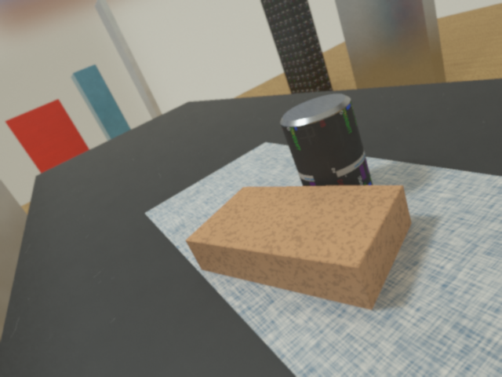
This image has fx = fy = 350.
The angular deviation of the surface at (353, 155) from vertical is 0°.
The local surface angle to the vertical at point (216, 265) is 0°.
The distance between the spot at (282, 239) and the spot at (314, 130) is 0.110m.
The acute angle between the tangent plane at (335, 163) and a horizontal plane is 90°.
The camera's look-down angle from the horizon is 23°.
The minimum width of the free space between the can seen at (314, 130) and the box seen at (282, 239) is 0.006m.
